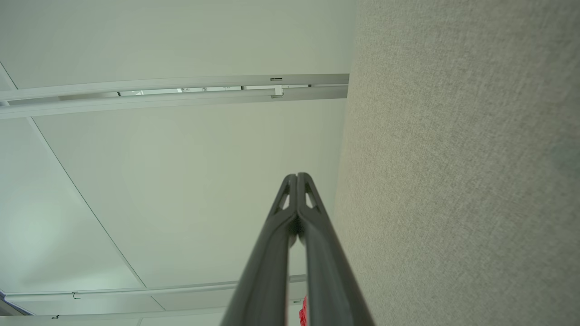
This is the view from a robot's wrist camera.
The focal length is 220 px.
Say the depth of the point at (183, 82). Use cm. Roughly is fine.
It's roughly 63cm from the lens.
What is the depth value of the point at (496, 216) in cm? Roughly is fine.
13cm or so.
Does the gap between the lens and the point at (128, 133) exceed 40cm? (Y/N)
Y
